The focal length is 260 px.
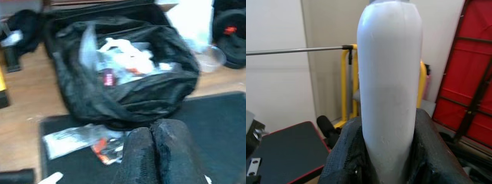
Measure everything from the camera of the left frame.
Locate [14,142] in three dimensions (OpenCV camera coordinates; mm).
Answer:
(-361, 168, 883)

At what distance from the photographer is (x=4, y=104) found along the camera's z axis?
965 mm

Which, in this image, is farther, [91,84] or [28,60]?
[28,60]

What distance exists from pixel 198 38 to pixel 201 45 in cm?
4.0

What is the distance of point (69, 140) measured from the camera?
0.887 metres

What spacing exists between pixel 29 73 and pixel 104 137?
0.445 m

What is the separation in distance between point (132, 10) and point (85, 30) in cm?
20.8

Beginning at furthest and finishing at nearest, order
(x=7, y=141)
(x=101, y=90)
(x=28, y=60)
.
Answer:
(x=28, y=60) → (x=7, y=141) → (x=101, y=90)

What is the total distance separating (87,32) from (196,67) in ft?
1.303

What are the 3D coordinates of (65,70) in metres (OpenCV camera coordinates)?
(-0.174, -0.065, 0.791)

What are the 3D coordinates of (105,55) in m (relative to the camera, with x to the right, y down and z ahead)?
(-0.061, -0.135, 0.936)

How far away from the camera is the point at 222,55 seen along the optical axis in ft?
4.080

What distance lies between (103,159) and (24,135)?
0.931ft

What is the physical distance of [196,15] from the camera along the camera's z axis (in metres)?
1.246

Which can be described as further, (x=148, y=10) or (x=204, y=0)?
(x=204, y=0)

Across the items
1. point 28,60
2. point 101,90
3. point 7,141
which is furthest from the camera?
point 28,60

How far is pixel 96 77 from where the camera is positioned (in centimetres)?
79.3

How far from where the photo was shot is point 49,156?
33.61 inches

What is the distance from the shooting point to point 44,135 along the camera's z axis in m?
0.903

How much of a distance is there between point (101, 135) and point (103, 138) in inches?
0.50

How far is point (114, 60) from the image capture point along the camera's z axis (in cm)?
92.9

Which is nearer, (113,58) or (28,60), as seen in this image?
(113,58)

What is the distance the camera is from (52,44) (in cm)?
85.0
